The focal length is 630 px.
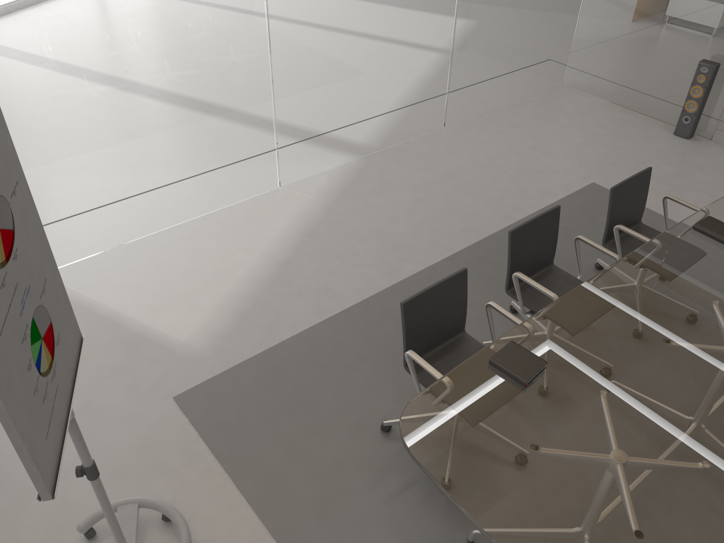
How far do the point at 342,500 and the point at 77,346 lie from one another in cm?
141

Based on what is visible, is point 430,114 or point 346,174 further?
point 430,114

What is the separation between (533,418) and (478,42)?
4.31 m

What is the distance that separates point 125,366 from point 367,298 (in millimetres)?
1504

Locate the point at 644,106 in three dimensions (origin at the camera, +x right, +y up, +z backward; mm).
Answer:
(2854, 1668, -6335)

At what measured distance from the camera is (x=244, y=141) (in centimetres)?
467

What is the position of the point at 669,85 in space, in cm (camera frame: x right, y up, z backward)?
(297, 179, -606)

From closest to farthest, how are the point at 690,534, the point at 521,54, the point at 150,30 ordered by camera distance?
the point at 690,534, the point at 150,30, the point at 521,54

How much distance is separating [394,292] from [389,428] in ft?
3.64

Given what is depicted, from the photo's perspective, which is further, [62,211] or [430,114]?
[430,114]

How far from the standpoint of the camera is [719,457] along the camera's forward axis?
2.28 m

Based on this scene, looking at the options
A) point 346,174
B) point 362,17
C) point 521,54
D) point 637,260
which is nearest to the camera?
point 637,260

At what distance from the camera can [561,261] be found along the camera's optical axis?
4.39 meters

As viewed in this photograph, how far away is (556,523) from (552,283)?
1703 mm

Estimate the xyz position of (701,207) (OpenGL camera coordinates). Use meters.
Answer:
(2.70, 0.51, -5.00)

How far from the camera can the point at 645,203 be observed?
394 centimetres

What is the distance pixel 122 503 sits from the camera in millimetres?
2767

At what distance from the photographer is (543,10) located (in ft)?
20.1

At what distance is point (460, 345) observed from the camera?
3126 millimetres

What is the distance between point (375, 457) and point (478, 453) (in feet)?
3.06

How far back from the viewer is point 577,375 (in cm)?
258

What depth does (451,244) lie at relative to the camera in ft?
14.9

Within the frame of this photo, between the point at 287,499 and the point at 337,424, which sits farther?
the point at 337,424
